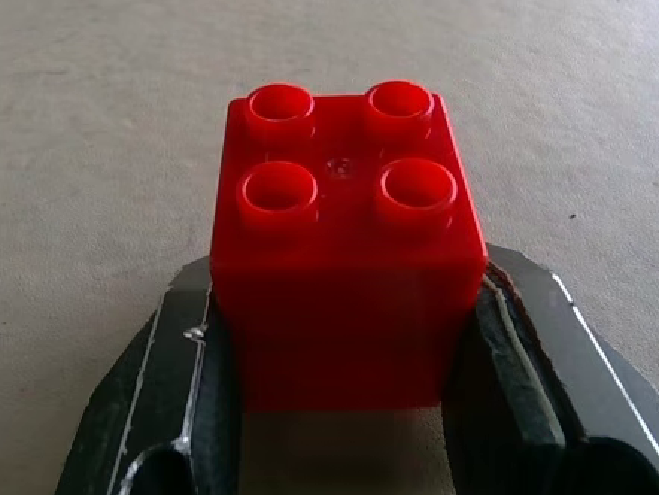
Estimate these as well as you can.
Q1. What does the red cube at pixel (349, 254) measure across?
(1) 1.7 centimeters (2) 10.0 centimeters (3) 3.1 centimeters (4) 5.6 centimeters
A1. 3

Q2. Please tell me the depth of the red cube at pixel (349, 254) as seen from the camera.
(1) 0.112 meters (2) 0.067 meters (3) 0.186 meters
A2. 2

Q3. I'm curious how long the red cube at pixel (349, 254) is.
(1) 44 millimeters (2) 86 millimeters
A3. 1

